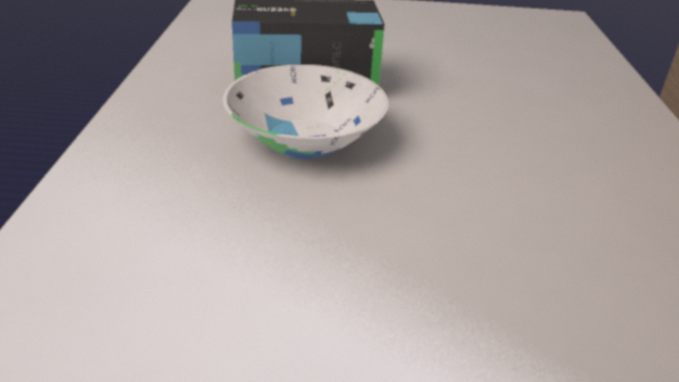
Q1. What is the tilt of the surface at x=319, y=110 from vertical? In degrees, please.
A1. 45°

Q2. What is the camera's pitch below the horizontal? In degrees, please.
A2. 35°

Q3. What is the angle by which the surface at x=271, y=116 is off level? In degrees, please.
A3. 45°

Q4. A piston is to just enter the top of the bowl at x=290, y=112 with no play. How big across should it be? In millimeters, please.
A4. 127 mm

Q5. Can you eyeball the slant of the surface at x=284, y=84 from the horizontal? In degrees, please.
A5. 49°

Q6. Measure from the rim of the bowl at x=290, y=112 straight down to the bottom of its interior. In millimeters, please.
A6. 37 mm

